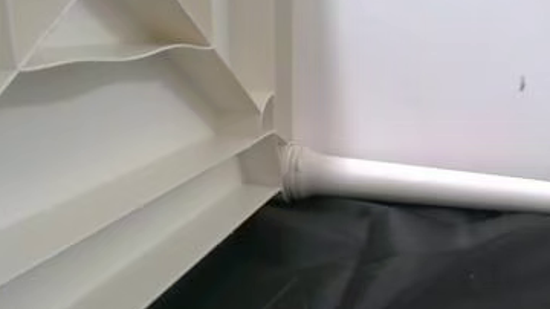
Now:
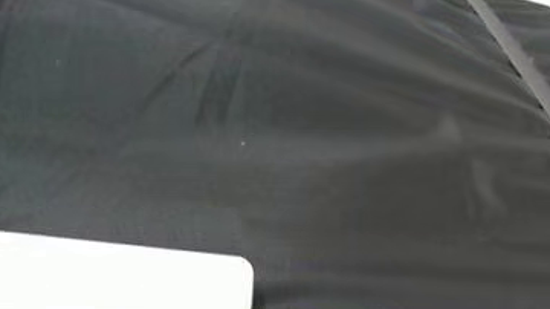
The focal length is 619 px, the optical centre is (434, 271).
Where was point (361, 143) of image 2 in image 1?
out of view
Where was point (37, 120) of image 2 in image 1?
out of view
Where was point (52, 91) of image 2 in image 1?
out of view
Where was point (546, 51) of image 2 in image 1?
out of view
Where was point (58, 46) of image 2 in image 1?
out of view
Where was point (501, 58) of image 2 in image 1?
out of view
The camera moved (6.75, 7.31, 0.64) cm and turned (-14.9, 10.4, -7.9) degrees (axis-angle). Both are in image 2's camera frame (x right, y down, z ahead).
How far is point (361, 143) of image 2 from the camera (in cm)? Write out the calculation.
In image 1: out of view, so can't triangulate
Depth ≈ 28.9 cm
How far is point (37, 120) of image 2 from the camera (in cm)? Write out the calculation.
In image 1: out of view, so can't triangulate
Depth ≈ 23.3 cm
